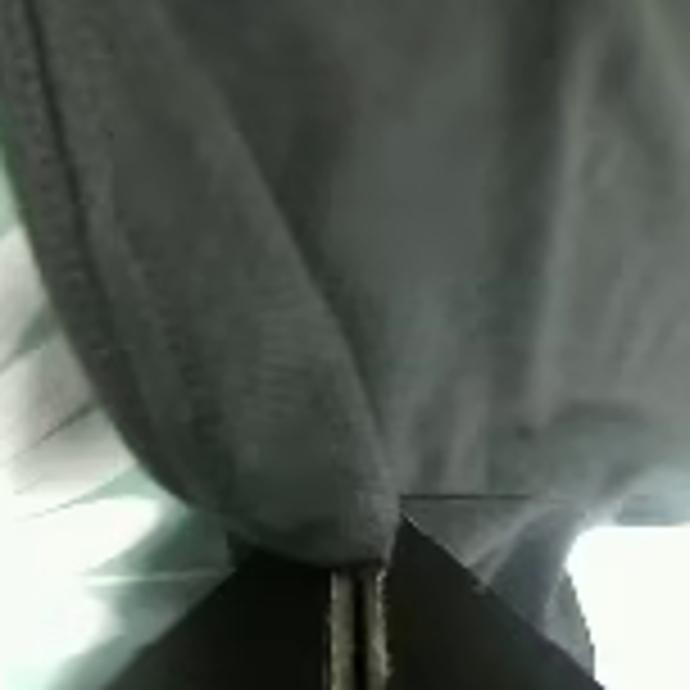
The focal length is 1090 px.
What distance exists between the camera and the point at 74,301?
0.156 metres

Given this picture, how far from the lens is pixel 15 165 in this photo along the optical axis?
0.477 feet

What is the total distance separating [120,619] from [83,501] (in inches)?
1.15

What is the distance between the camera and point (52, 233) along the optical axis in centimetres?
15.1

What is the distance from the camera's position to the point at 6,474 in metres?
0.165

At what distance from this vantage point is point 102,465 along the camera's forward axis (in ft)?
0.584

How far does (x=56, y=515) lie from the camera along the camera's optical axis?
175mm

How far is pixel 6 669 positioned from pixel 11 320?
6.4cm

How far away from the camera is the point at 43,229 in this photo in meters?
0.150

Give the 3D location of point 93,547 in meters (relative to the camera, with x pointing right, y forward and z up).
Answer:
(-0.042, 0.184, -0.034)

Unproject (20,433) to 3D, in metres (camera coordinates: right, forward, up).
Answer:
(-0.049, 0.164, -0.013)

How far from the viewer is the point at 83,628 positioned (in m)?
0.190

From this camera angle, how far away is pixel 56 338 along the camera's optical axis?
162 millimetres

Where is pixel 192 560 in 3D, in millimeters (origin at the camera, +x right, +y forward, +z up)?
(-28, 203, -40)
